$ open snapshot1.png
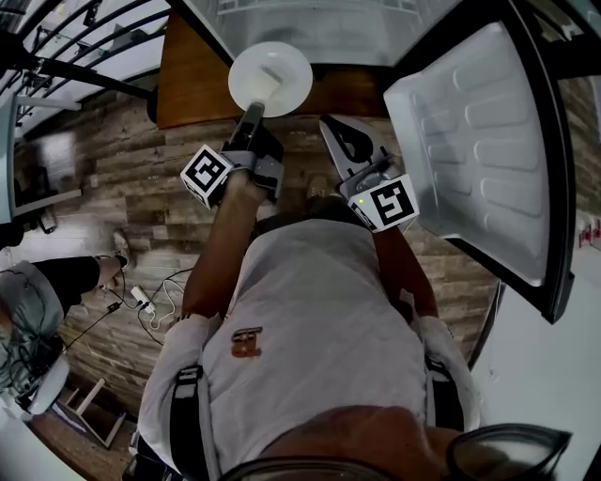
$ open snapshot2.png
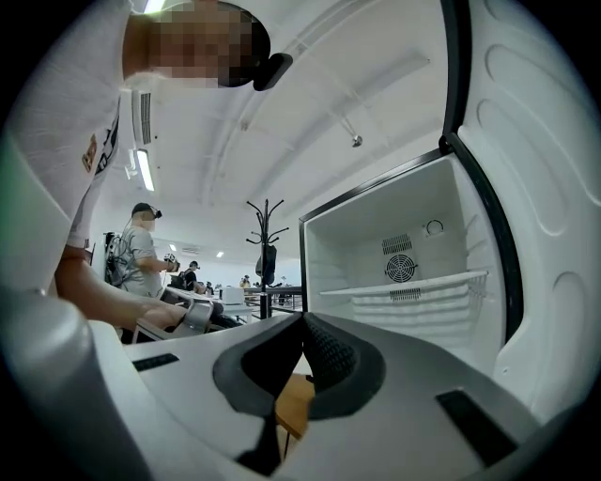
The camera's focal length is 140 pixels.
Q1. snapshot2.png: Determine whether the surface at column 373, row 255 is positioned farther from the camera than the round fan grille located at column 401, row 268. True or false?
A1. True

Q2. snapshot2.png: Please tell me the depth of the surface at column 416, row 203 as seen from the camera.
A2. Approximately 28.8 cm.

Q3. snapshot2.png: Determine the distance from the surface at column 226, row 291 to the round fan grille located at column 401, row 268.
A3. That's roughly 274.0 cm.

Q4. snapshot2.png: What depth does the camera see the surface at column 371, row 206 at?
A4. The surface at column 371, row 206 sits about 32.8 cm away.

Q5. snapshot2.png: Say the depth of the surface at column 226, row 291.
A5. Roughly 237.5 cm from the viewpoint.

